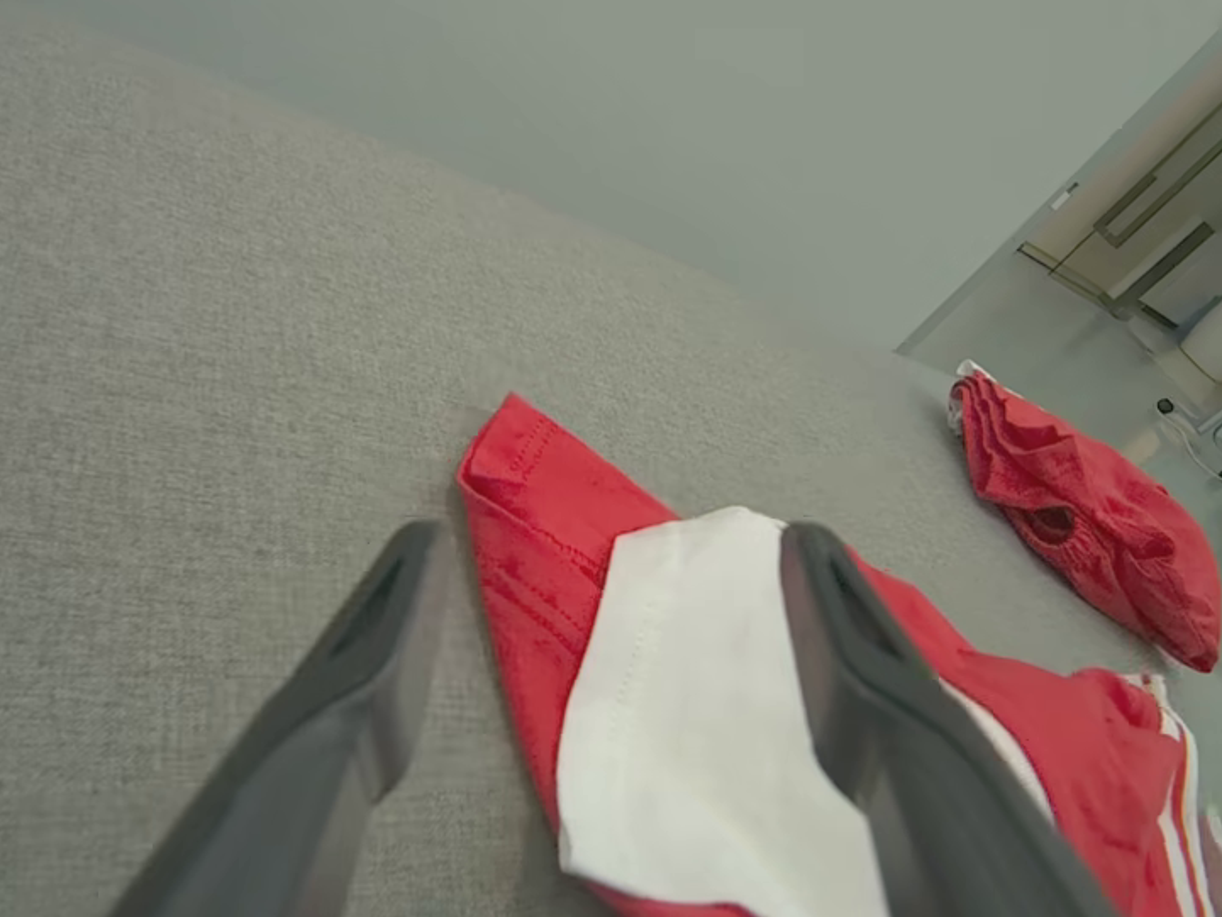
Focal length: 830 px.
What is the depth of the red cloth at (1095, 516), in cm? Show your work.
Actual span ≈ 18.4 cm
Endpoints: (956, 387), (1219, 632)
Span in the image = √((1219 - 956)² + (632 - 387)²) = 359 px
Distance = focal length × actual span / span in the image = 830 × 18.4 / 359 = 42.5 cm
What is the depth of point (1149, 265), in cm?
358.5
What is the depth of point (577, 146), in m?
0.673
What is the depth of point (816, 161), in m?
0.739
